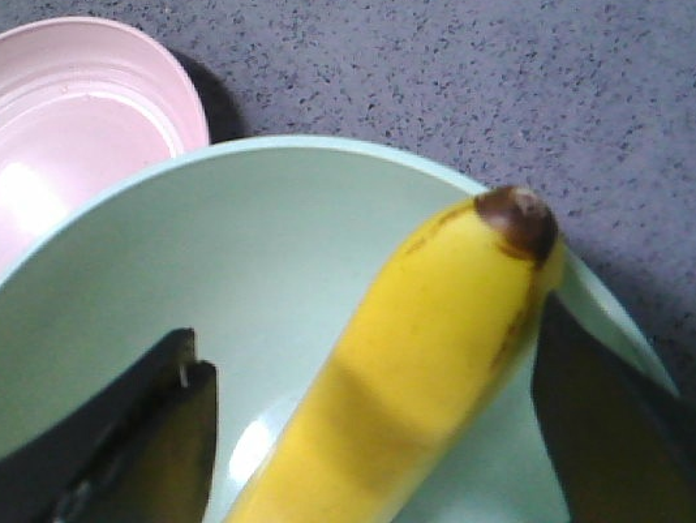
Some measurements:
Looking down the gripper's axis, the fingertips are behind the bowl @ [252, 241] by 8 centimetres.
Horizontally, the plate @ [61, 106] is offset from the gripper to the left.
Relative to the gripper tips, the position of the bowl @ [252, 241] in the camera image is higher.
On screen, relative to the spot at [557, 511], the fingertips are higher.
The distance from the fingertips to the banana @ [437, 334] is 2 centimetres.
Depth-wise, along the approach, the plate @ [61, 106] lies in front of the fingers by 22 centimetres.
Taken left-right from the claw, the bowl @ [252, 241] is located 4 centimetres to the left.
